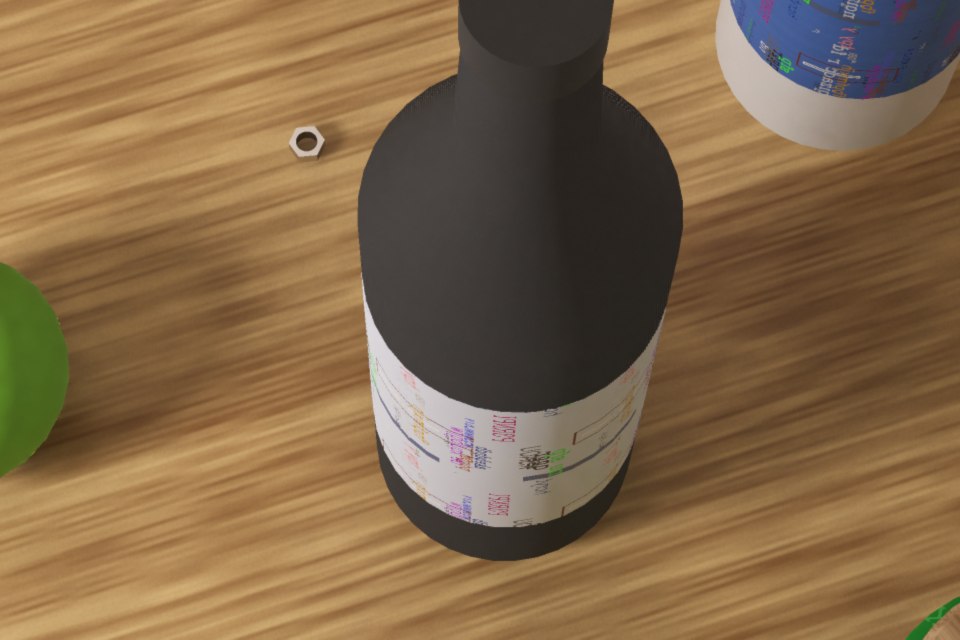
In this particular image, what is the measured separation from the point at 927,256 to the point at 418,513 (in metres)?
0.178

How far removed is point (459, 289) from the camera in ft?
1.969

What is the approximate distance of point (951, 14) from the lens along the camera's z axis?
0.753 m

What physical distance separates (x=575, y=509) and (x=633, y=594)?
46mm

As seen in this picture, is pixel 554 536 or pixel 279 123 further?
pixel 279 123

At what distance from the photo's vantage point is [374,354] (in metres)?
0.684

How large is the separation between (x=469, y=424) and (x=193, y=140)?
20.6cm

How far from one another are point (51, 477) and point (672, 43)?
0.235 m

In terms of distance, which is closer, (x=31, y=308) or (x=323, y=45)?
(x=31, y=308)

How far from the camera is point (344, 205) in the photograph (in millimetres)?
826

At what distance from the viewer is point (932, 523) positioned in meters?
0.796

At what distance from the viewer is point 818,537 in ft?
2.605

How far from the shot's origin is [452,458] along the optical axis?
698 millimetres

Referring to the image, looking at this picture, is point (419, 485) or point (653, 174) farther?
point (419, 485)

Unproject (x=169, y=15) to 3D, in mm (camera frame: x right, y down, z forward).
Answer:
(-98, -96, 846)

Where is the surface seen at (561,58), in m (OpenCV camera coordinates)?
(0.016, -0.050, 0.514)

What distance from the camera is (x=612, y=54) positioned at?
844 millimetres
